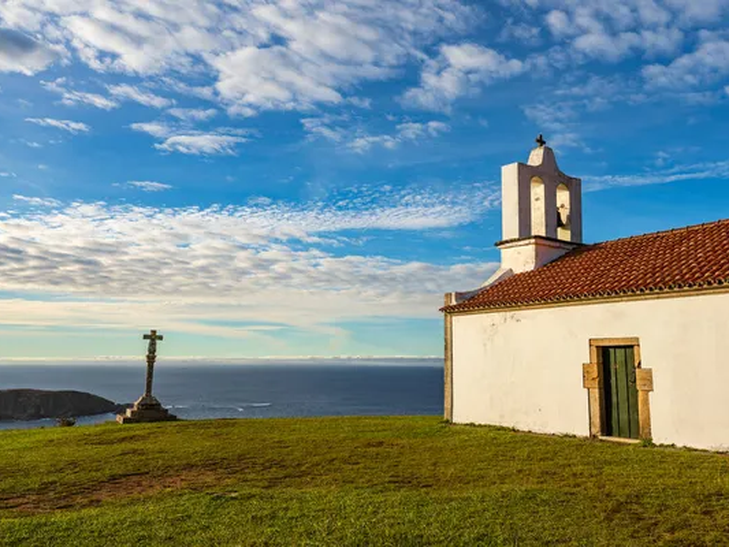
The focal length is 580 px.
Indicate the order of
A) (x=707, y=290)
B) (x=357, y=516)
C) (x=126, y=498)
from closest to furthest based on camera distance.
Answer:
(x=357, y=516) → (x=126, y=498) → (x=707, y=290)

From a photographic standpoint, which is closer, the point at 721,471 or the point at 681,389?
the point at 721,471

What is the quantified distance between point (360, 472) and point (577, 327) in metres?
6.97

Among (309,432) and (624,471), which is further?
(309,432)

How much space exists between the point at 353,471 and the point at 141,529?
394 centimetres

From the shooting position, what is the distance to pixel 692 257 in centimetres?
1295

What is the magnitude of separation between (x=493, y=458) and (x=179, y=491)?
5.39 meters

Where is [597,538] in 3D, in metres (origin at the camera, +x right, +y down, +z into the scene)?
(2.19, 2.49, 5.49)

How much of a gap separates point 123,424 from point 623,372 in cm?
1358

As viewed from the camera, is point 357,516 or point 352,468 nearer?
point 357,516

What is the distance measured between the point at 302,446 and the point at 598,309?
23.6 feet

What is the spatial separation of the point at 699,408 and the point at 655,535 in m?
6.63

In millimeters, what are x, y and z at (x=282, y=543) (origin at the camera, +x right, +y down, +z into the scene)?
(-756, 2488, 5357)

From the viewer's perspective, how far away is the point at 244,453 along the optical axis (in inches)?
443

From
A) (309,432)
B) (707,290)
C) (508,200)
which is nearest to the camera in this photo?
(707,290)

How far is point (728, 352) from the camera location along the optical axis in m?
10.8

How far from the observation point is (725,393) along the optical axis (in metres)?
10.8

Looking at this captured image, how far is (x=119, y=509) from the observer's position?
6849mm

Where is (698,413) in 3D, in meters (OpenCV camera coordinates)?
(6.42, 2.70, 11.21)

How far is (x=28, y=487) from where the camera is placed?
8.37 m

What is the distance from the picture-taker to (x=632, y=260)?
572 inches

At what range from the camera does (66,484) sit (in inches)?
337

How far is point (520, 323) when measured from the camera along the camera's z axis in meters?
14.9
